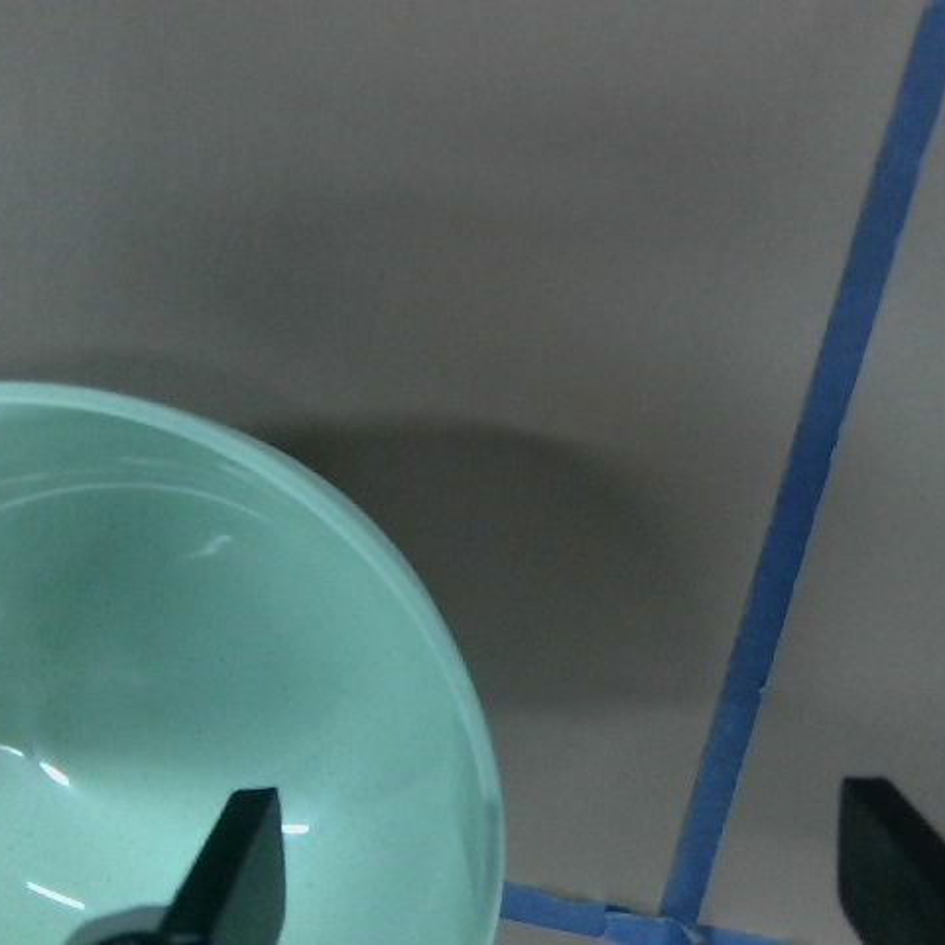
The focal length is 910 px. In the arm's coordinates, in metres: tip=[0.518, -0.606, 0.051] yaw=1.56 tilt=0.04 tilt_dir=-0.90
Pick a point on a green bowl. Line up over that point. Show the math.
Green bowl: at (121, 619)
Going straight down, the gripper lands at: (545, 683)
Gap right in the image ≈ -0.097 m
Gap up in the image ≈ 0.020 m
Image right, in the arm's axes = (cos(yaw), sin(yaw)) = (cos(1.56), sin(1.56)) = (0.011, 1.000)
Image up, in the arm's axes = (-sin(yaw), cos(yaw)) = (-1.000, 0.011)
Move = gap right × image right + gap up × image up = -0.097 × (0.011, 1.000) + 0.020 × (-1.000, 0.011) = (-0.021, -0.097) m
New position = tip + move = (0.518, -0.606) + (-0.021, -0.097) = (0.497, -0.703) m
Length of the move = √((-0.021)² + (-0.097)²) = 0.099 m
Already lined up (within 0.02 m)? 0.099 ≥ 0.02, so no
